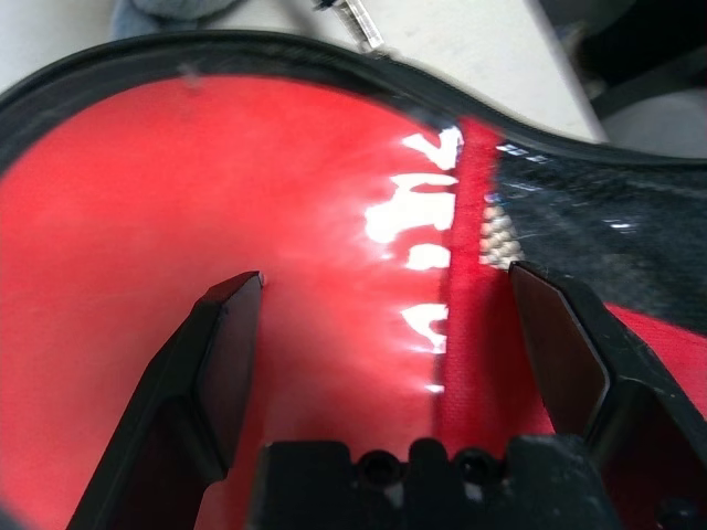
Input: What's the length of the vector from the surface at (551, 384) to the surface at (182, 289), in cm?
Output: approx. 10.6 cm
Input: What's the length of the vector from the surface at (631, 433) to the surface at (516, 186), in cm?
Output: approx. 8.5 cm
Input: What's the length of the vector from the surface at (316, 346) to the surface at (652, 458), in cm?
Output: approx. 8.5 cm
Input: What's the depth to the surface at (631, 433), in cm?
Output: approx. 7.5 cm
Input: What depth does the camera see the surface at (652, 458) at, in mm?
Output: approx. 70 mm
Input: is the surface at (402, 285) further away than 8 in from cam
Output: no
